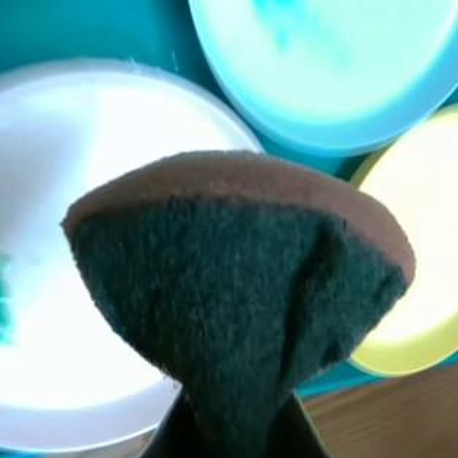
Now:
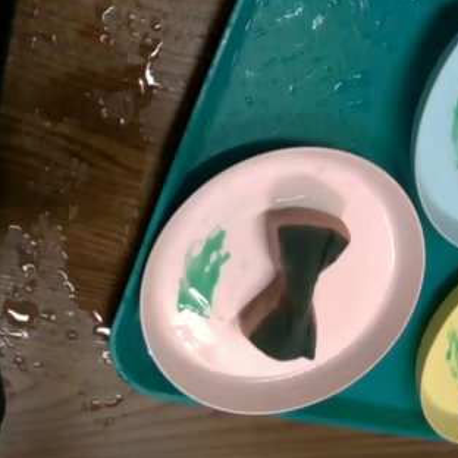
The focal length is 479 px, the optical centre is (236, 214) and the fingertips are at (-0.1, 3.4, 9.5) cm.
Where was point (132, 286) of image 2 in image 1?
out of view
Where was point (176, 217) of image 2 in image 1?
out of view
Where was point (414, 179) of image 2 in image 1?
[221, 81]
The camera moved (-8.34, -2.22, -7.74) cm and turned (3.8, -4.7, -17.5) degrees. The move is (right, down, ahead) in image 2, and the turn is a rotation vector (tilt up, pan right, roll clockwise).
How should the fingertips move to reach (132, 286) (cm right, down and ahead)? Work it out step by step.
Match in image 1: out of view, so can't triangulate
Depth by eye ≈ 27.5 cm
Right of the camera = (x - centre x) · depth / focal length = (132 - 236) · 27.5 / 479 = -6.0 cm
Down from the camera = (y - centre y) · depth / focal length = (286 - 214) · 27.5 / 479 = 4.1 cm
From the fingertips = (right, down, depth) - fingertips = (-6.0, 4.1, 27.5) - (-0.1, 3.4, 9.5) = (-5.9, 0.7, 18.0) cm
Between the fingers? no
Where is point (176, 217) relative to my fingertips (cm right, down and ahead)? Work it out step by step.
Match in image 1: out of view, so can't triangulate
Depth by eye ≈ 26.2 cm
Right of the camera = (x - centre x) · depth / focal length = (176 - 236) · 26.2 / 479 = -3.3 cm
Down from the camera = (y - centre y) · depth / focal length = (217 - 214) · 26.2 / 479 = 0.2 cm
From the fingertips = (right, down, depth) - fingertips = (-3.3, 0.2, 26.2) - (-0.1, 3.4, 9.5) = (-3.2, -3.2, 16.7) cm
Between the fingers? no
